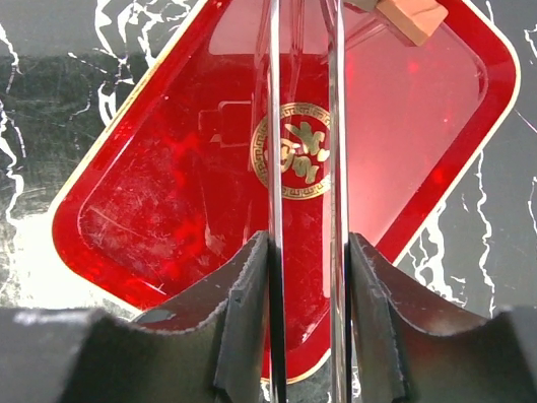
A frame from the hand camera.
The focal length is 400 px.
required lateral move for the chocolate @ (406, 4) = right
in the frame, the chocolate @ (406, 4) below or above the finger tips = above
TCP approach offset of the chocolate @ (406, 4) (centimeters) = 12.9
